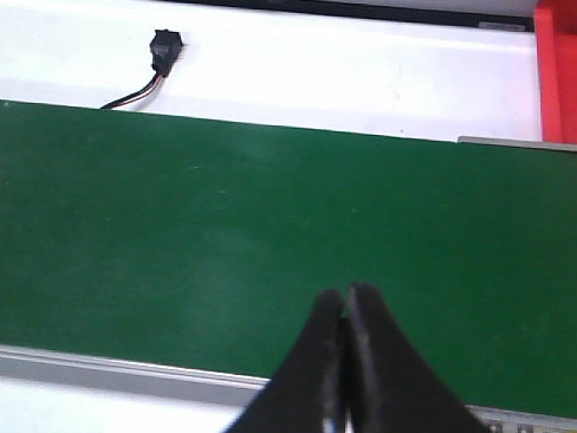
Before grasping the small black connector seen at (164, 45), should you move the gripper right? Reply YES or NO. NO
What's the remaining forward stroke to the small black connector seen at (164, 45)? 37.7 cm
